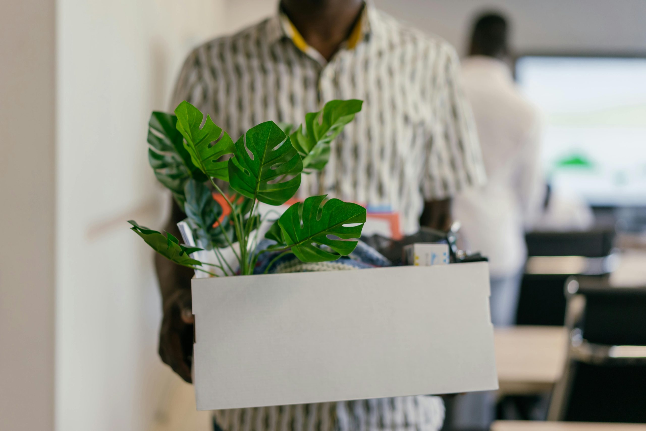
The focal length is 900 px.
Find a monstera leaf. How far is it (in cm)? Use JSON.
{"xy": [170, 155], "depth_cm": 132.6}
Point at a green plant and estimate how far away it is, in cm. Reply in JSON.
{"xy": [249, 186], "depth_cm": 117.0}
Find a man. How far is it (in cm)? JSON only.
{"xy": [502, 166], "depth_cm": 328.2}
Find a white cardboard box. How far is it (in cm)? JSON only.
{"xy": [342, 334], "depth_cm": 119.7}
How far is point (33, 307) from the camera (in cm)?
176.0
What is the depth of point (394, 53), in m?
1.820
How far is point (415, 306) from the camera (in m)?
1.205
